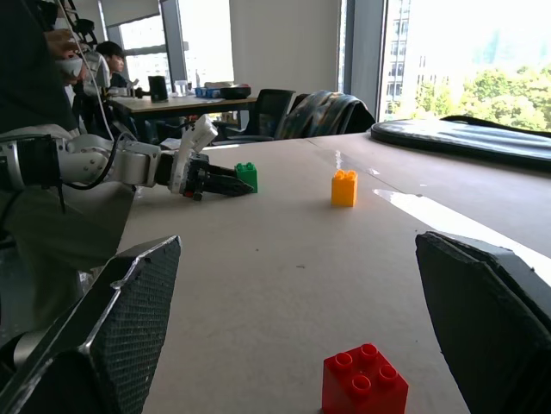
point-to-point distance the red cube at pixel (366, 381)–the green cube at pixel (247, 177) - 37.4 centimetres
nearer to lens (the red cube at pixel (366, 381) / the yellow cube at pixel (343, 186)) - The red cube
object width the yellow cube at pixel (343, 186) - 3.2 centimetres
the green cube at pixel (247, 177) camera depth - 50.4 centimetres
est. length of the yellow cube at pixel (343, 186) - 4.8 centimetres
